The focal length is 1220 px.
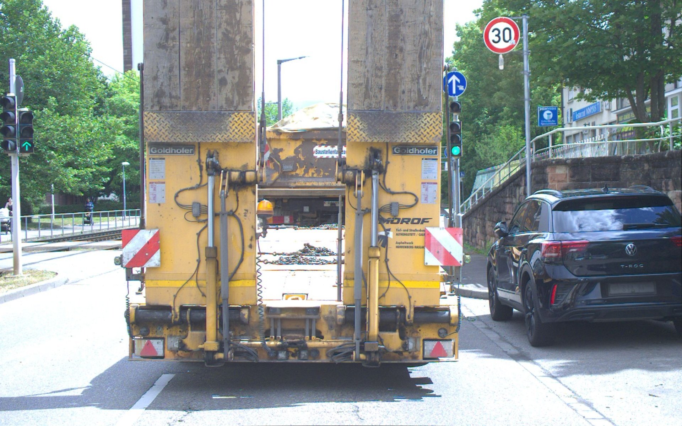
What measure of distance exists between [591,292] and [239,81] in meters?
4.47

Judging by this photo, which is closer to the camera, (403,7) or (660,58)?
(403,7)

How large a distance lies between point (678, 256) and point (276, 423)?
509cm

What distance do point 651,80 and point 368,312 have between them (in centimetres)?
1504

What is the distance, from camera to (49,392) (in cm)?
948

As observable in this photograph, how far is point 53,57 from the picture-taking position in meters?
61.2

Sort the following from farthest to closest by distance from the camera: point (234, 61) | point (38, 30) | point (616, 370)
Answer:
point (38, 30) → point (616, 370) → point (234, 61)

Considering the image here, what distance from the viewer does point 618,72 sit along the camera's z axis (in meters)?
23.0

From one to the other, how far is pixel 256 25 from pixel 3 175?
53.0 meters

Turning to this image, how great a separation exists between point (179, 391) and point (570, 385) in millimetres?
3111

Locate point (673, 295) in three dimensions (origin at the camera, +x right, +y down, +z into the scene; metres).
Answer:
(3.13, 0.81, 11.38)

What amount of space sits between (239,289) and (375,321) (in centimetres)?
104

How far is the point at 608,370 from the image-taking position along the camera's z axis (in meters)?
10.7

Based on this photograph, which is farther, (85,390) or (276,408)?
(85,390)

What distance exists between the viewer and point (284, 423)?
8.23 m

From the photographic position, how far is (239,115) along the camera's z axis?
8883 millimetres

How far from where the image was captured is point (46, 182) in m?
64.9

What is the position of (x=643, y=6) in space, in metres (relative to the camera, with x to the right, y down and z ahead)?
(5.49, -3.62, 21.94)

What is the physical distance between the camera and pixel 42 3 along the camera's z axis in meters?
62.9

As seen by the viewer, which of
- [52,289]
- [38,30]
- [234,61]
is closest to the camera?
[234,61]

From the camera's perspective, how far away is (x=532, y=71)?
774 inches

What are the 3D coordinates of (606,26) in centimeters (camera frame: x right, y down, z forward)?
(560, -379, 2539)

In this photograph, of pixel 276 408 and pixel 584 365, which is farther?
pixel 584 365
